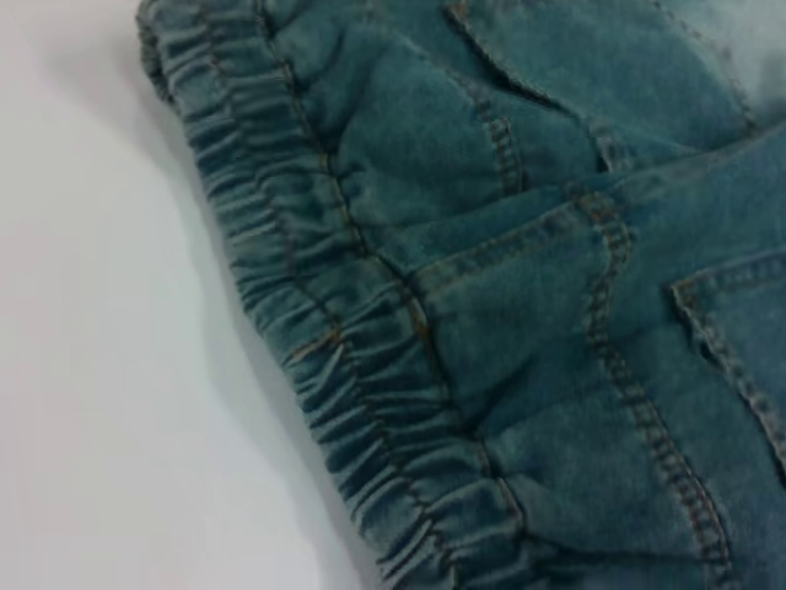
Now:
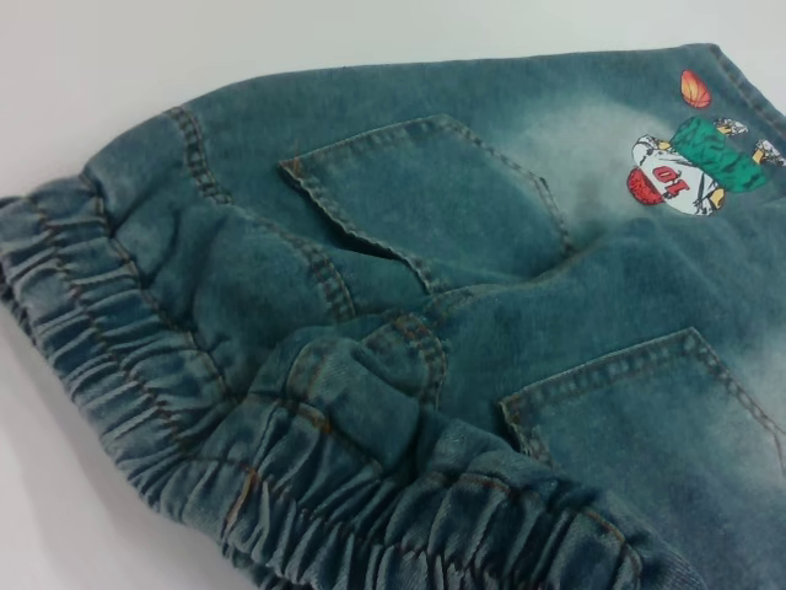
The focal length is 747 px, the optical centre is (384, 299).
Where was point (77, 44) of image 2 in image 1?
out of view
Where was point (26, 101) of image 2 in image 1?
out of view
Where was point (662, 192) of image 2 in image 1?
out of view
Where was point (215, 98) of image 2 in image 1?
out of view
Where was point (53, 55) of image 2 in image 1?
out of view
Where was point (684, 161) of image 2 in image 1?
out of view
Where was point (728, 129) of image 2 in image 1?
out of view
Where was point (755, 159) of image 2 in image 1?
out of view
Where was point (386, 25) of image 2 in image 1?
out of view
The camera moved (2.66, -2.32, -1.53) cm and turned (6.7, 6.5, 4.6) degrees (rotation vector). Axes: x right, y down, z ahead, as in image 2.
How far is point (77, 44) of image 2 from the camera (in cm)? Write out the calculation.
In image 1: out of view, so can't triangulate
Depth ≈ 34.1 cm
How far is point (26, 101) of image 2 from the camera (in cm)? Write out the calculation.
In image 1: out of view, so can't triangulate
Depth ≈ 31.0 cm
